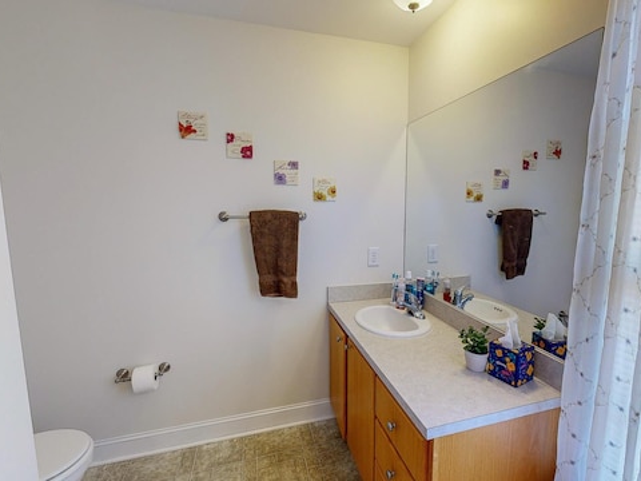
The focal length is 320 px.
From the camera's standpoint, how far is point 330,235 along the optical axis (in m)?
2.06

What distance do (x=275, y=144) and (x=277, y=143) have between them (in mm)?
12

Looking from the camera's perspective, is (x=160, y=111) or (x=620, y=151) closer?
(x=620, y=151)

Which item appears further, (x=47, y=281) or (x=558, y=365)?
(x=47, y=281)

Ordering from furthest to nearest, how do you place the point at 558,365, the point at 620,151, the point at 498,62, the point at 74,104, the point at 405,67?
the point at 405,67 > the point at 74,104 > the point at 498,62 > the point at 558,365 > the point at 620,151

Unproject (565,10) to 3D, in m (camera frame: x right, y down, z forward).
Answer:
(0.83, -0.77, 1.00)

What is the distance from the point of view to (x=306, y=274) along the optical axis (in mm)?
2054

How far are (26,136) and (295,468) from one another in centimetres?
220

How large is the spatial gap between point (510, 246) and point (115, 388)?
2.24m

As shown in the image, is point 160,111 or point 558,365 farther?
point 160,111

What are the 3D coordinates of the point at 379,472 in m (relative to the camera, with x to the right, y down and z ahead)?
(0.25, 0.95, 1.30)

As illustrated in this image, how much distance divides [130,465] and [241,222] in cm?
151

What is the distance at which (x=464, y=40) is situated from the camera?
1521 millimetres

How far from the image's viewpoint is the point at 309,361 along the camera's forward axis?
2131mm

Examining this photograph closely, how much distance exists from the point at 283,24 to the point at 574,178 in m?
1.69

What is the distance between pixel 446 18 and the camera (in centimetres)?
164

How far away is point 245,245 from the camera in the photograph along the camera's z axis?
6.46ft

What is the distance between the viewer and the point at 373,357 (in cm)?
136

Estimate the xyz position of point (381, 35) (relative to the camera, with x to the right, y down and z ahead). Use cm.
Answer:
(38, -124, 190)

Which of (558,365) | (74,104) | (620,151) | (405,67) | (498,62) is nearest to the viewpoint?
(620,151)

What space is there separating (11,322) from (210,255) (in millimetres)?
1123

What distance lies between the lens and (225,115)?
6.14ft

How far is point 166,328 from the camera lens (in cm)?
193
